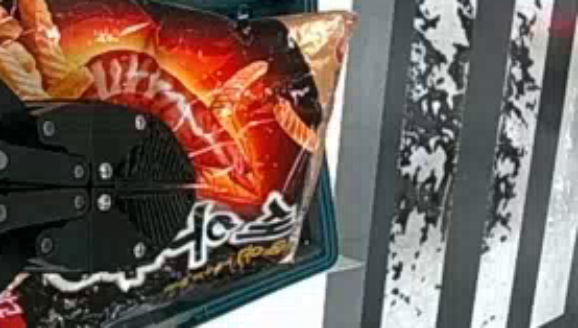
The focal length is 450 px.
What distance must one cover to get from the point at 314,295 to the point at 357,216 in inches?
43.90

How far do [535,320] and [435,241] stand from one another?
1.381 metres

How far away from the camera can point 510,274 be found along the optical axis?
2424mm

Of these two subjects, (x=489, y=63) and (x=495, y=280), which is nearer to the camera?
(x=489, y=63)

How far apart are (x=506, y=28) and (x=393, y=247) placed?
1.191 meters

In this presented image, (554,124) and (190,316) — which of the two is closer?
(190,316)

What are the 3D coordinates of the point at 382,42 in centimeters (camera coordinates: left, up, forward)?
(-33.7, 43.0, 160.3)

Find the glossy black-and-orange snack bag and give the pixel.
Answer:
(249, 53)

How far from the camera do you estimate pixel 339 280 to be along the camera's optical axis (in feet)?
5.337

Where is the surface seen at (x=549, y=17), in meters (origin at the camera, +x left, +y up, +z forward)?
(-1.396, 0.786, 2.317)

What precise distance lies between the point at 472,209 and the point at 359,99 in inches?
37.00

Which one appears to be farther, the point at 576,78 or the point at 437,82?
the point at 576,78

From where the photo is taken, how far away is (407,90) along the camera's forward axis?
171.9cm

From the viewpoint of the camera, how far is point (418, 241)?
1875mm

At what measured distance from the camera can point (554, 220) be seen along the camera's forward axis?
2.686 metres

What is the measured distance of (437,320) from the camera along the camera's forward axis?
6.695 ft

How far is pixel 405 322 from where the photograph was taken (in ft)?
6.222

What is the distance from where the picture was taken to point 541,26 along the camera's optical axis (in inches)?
89.23
